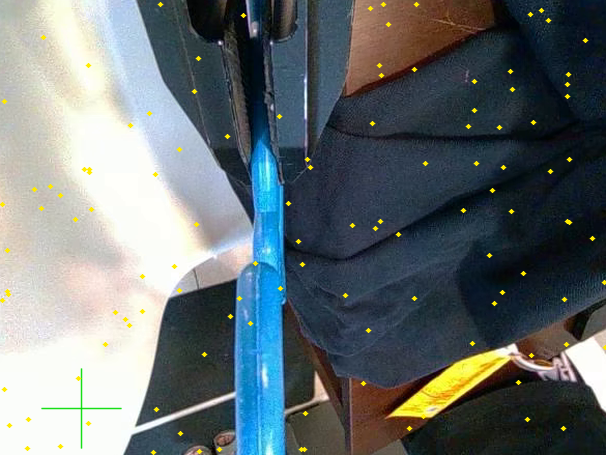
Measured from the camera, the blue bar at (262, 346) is 8.0 centimeters away.
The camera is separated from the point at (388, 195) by 19.4 centimeters.
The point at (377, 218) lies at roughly 20.0 centimeters from the camera.
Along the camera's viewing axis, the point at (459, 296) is 25.8 centimeters out.
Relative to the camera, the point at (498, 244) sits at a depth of 22.6 centimeters.
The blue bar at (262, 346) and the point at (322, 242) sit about 13.3 centimeters from each other.
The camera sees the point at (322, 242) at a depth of 21.0 centimeters.
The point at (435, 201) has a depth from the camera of 20.7 centimeters.
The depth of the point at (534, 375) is 56.5 centimeters.
